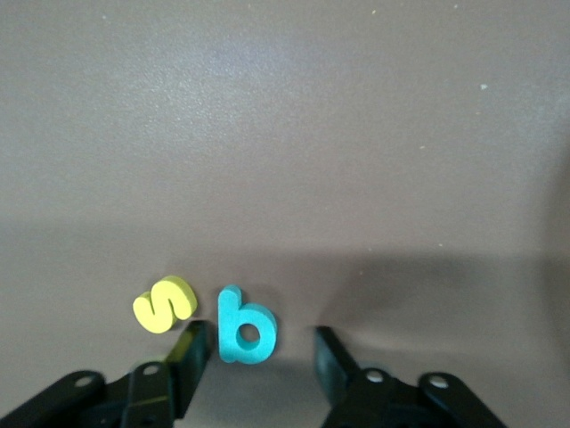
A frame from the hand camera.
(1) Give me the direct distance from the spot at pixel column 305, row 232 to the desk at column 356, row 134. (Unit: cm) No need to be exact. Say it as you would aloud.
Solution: Five centimetres.
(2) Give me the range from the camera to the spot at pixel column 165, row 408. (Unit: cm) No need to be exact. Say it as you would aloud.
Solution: Nine centimetres.
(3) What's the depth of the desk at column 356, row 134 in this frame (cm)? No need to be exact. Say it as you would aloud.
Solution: Fourteen centimetres.
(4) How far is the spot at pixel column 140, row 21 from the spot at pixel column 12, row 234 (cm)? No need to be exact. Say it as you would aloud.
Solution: Eleven centimetres.
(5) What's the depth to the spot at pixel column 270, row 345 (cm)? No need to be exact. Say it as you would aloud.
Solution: Fourteen centimetres.
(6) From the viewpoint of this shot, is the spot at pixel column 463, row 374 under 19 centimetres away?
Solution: Yes.
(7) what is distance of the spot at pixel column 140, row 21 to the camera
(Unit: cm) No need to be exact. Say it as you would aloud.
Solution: Fifteen centimetres.
